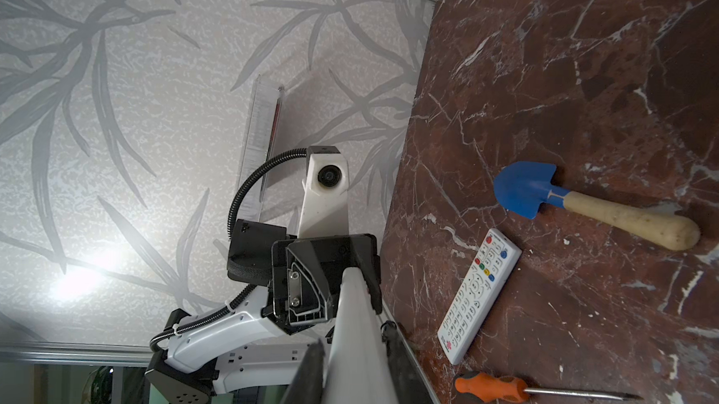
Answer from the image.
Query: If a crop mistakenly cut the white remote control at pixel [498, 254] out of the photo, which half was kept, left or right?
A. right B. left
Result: B.
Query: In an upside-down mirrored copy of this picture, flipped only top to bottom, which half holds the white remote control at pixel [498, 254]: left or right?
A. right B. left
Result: A.
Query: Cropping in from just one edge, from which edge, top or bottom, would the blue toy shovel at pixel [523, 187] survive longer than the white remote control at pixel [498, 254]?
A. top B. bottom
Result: B.
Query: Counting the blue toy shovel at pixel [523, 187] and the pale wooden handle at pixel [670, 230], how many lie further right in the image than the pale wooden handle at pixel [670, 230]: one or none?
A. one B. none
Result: B.
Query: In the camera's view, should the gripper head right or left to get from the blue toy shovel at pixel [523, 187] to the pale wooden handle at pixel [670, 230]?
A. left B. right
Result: B.
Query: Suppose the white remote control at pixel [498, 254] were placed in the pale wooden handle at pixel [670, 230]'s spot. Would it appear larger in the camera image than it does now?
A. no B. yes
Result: B.
